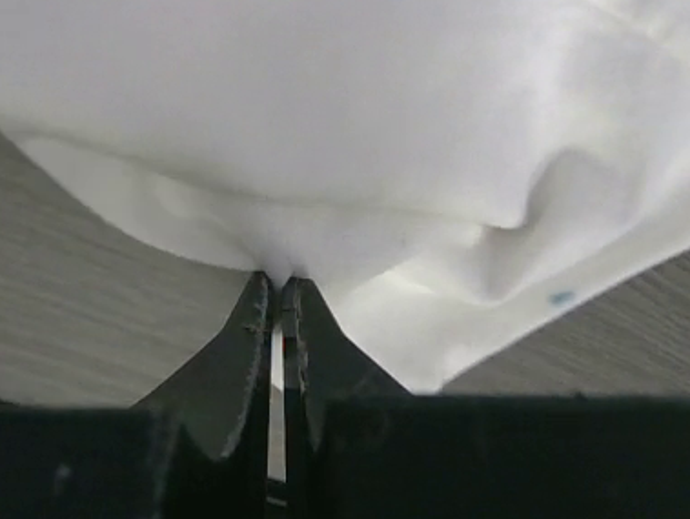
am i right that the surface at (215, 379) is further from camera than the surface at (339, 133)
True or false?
false
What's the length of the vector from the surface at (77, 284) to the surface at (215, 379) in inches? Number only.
4.3
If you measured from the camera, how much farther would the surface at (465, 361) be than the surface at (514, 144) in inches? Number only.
1.3
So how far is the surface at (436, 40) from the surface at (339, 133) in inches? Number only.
1.3
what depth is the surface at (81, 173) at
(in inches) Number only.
6.7
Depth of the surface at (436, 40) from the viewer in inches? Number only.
6.9
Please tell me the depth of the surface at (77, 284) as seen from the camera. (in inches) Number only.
7.4
